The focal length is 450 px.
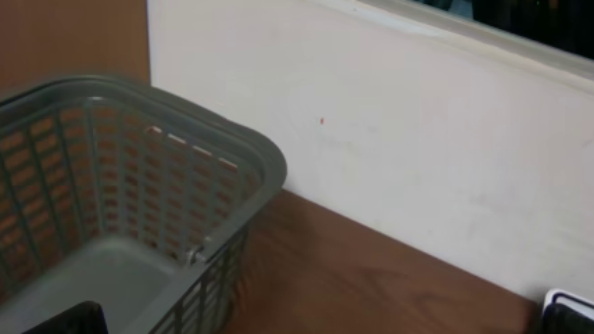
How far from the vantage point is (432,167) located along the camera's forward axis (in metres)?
0.676

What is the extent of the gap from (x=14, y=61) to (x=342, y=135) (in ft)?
1.484

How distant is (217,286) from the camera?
43.8cm

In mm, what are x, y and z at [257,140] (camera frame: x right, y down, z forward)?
(-41, -28, 477)

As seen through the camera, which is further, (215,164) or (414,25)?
(414,25)

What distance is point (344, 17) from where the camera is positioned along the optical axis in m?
0.617

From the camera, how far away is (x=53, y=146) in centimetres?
52.6

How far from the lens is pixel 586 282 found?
2.153 ft

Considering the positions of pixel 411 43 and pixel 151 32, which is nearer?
pixel 411 43

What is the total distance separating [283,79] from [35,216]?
0.388 metres

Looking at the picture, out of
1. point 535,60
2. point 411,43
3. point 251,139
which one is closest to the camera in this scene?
point 251,139

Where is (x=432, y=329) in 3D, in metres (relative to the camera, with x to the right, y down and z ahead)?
(0.198, 0.237, 0.646)

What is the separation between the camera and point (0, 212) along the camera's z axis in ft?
1.629

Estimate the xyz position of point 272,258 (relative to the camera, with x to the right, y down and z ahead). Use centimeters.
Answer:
(-3.7, 14.3, 70.6)

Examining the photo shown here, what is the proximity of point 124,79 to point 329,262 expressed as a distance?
403 millimetres

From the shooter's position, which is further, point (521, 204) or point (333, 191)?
point (333, 191)

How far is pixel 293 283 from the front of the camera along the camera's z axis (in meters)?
0.676

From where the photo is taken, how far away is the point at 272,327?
61.4 centimetres

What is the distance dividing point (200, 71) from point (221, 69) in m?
0.044

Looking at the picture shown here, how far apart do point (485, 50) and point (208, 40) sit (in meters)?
0.424

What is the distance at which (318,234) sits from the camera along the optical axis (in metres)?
0.760

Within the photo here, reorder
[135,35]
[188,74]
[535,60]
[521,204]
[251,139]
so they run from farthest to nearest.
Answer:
[188,74]
[135,35]
[521,204]
[535,60]
[251,139]

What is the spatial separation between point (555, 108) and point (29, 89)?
60.8 cm
